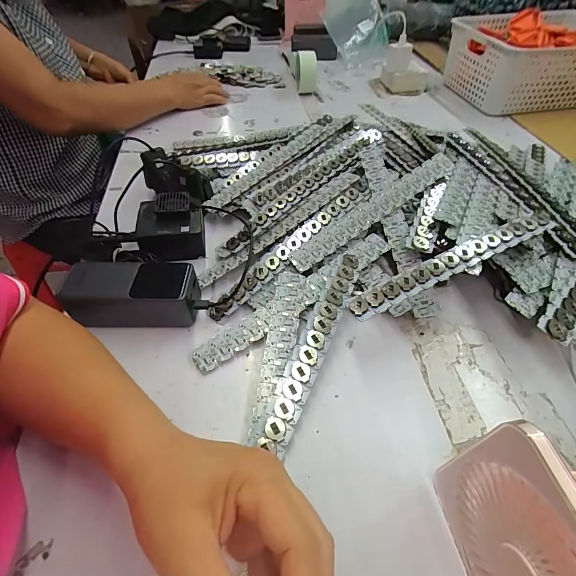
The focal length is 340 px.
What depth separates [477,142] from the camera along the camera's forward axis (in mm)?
506

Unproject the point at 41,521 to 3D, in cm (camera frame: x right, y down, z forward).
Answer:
(-18.6, 17.6, 25.5)

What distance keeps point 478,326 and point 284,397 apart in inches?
9.21

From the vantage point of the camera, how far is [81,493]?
268 mm

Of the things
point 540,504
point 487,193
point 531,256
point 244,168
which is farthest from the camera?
point 244,168

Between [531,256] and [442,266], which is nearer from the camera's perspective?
[442,266]

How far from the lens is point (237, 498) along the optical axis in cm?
16.6

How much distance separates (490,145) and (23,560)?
2.222 feet

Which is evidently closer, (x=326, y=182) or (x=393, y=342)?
(x=393, y=342)

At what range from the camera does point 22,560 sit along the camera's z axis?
0.240 metres

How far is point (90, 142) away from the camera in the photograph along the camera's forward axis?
755 millimetres

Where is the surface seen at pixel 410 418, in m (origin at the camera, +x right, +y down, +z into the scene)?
(0.111, 0.119, 0.307)

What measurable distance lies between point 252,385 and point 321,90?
2.573 feet

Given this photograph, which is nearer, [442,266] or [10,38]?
[442,266]

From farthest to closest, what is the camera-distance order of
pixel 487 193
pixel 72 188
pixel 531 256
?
1. pixel 72 188
2. pixel 487 193
3. pixel 531 256

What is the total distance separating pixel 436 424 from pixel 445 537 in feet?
0.275

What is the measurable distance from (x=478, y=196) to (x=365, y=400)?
0.947 ft

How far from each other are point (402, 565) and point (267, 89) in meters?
0.937

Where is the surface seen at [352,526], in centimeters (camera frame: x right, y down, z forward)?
(4.8, 18.0, 25.4)

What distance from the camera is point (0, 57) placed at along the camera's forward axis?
55.0cm

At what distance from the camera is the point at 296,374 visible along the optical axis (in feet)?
1.026

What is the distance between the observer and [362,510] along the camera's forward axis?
0.859ft

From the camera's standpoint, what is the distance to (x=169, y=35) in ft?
4.120
